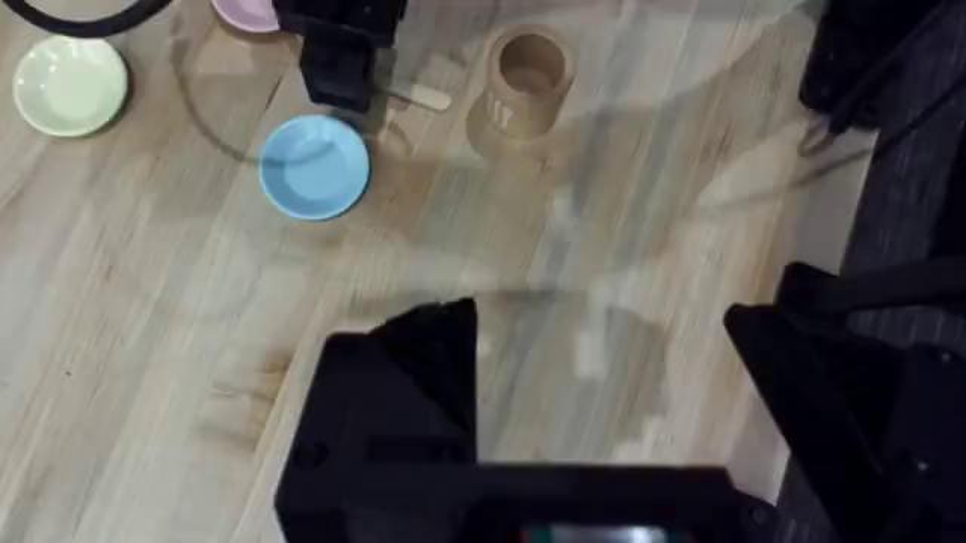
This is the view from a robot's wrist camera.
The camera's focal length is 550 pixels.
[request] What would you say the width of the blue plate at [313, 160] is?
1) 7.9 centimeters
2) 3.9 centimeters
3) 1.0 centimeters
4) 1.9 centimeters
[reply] 1
